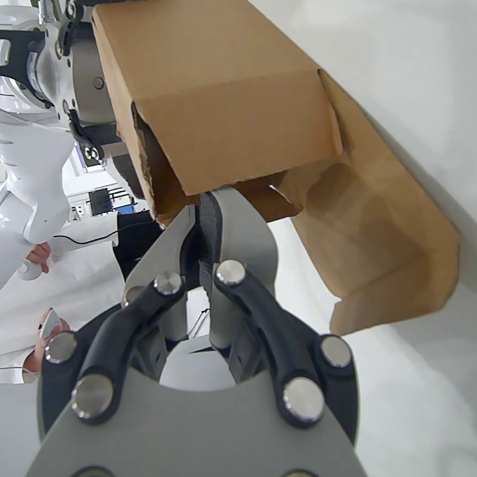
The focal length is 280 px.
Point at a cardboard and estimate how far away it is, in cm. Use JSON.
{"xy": [216, 100], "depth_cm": 10.7}
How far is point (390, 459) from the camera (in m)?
0.14
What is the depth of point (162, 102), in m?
0.10
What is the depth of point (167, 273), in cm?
8.5
